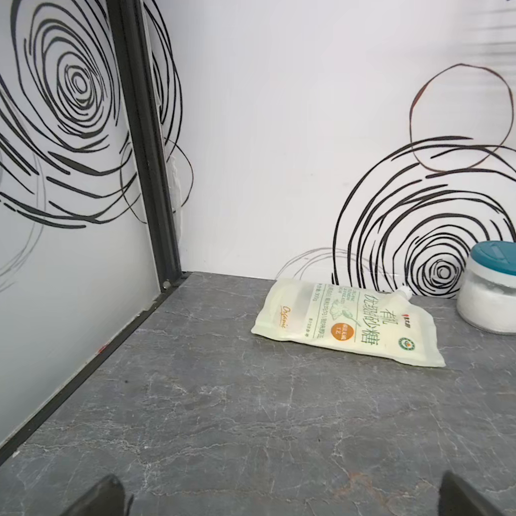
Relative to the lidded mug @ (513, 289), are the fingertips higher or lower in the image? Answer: lower
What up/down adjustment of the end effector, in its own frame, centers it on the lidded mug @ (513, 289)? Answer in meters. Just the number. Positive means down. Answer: 0.070
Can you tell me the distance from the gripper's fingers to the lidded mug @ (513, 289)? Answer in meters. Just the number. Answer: 0.379
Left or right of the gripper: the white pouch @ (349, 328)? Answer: right
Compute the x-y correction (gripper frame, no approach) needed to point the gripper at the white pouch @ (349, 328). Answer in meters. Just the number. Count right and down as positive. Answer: [0.079, 0.112]
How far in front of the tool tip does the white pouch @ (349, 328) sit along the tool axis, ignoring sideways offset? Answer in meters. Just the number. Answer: 0.265
